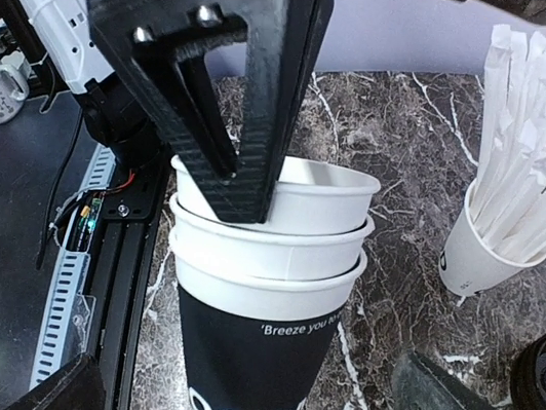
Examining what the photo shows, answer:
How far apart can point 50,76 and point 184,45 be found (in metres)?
0.618

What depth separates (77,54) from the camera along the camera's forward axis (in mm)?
277

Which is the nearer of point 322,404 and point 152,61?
point 152,61

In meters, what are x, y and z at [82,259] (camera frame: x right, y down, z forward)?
(-0.223, 0.065, 0.369)

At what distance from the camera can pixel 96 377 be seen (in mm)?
90

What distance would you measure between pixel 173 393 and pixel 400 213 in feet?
0.982

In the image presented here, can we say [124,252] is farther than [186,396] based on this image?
Yes

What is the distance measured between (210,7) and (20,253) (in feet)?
1.489

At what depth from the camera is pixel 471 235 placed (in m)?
0.241

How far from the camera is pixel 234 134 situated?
45.7 cm

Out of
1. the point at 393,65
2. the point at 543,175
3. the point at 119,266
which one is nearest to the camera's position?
the point at 543,175

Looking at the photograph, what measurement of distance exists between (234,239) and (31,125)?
0.609 meters

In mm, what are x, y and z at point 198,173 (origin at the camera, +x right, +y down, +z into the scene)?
(-23, -10, 106)

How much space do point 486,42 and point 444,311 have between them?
47.6 centimetres

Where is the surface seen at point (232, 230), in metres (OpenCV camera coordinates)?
(-0.013, 0.008, 0.113)

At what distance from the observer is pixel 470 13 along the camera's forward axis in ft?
1.501

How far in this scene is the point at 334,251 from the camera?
0.404 feet

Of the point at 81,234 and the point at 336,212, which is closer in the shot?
the point at 336,212

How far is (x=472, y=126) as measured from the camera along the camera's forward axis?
43.7cm

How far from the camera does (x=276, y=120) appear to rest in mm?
91

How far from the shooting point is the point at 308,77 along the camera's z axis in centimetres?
10.3

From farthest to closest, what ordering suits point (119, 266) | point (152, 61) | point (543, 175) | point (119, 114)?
point (119, 266) → point (119, 114) → point (543, 175) → point (152, 61)

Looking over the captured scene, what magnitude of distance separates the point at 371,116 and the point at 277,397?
0.399 meters
